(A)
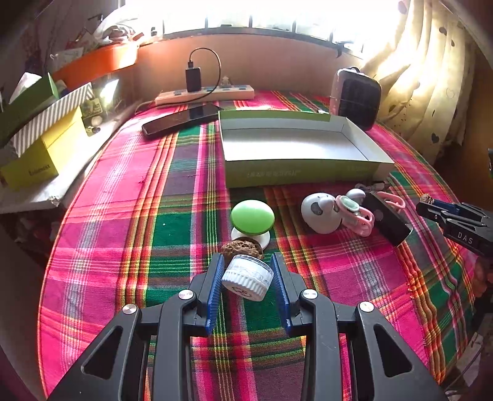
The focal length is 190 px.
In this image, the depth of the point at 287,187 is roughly 20.9 cm.
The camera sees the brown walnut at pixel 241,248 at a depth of 12.6 cm.
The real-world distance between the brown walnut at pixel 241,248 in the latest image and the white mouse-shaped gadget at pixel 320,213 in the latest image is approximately 8.3 cm.
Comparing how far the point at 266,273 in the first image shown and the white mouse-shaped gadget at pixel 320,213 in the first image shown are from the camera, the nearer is the point at 266,273 in the first image shown.
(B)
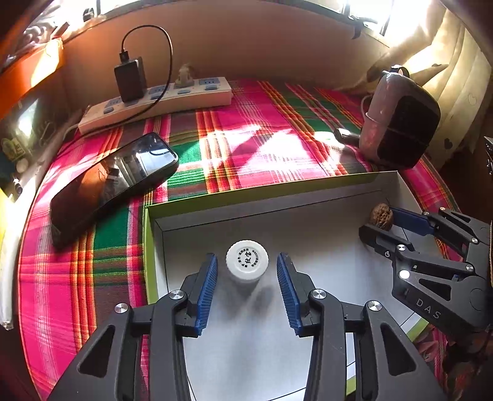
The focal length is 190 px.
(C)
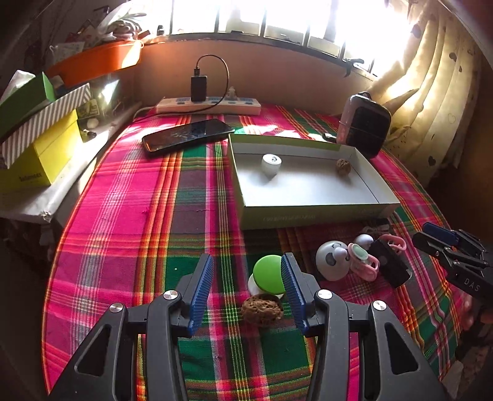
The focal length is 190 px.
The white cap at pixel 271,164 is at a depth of 24.9 cm.
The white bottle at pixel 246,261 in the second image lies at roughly 11.4 cm from the camera.
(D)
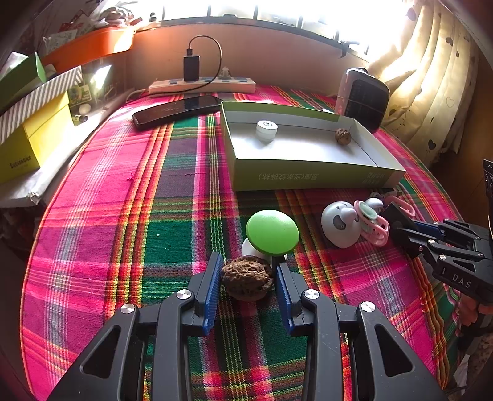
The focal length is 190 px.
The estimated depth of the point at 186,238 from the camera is 13.7 cm.
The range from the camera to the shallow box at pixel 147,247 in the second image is 10.0 cm.
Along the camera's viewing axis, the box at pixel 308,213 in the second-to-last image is 18.9 cm out.
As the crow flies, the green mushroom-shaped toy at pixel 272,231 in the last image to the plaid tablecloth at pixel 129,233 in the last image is 11.1 cm.
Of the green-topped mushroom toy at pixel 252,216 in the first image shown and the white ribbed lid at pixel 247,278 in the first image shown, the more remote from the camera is the green-topped mushroom toy.
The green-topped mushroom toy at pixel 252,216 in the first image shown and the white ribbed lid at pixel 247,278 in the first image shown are 5.5 cm apart.
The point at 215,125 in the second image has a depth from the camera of 22.1 cm.
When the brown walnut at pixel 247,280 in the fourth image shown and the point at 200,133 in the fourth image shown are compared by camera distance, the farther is the point at 200,133 in the fourth image shown.
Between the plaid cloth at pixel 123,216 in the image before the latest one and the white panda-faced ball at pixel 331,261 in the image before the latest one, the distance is 22.6 cm.
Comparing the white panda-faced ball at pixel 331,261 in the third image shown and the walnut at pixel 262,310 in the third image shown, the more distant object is the white panda-faced ball.
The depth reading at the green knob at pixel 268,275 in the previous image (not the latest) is 13.6 cm.
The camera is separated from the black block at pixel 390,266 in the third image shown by 16.5 cm.
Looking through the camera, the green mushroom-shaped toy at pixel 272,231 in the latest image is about 11.4 cm away.
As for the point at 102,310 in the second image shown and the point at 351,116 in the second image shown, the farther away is the point at 351,116 in the second image shown.
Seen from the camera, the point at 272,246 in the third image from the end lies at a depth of 14.0 cm.
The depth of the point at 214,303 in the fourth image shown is 8.5 cm.
